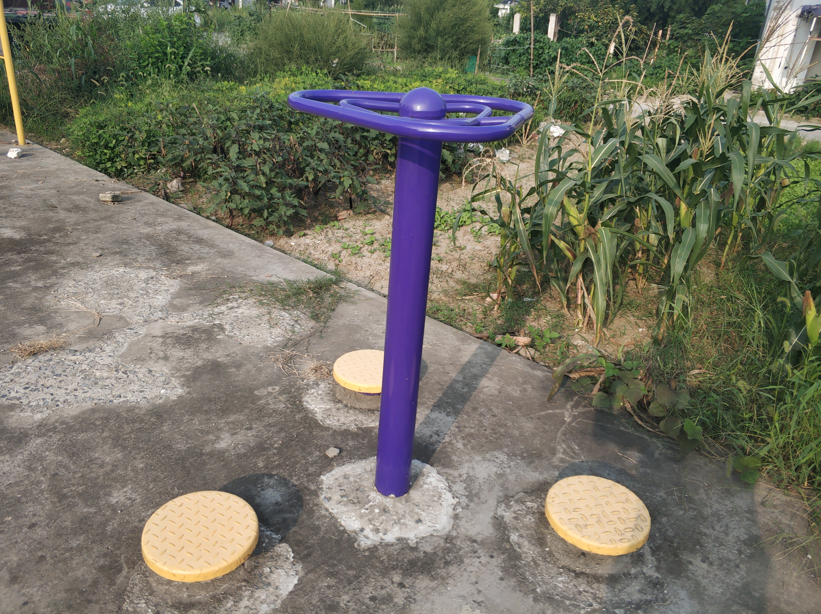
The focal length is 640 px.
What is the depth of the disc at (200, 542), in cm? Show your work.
Edges: (141, 535), (259, 534)
True size ≈ 33.4 cm
Size in pixels = √((259 − 141)² + (535 − 534)²) = 118 px
Depth = focal length × true size ÷ size in pixels = 640 × 33.4 ÷ 118 = 181.2 cm
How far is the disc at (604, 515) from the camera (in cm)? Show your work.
Edges: (546, 515), (649, 515)
True size ≈ 32.7 cm
Size in pixels = 649 − 546 = 103 px
Depth = focal length × true size ÷ size in pixels = 640 × 32.7 ÷ 103 = 203.2 cm
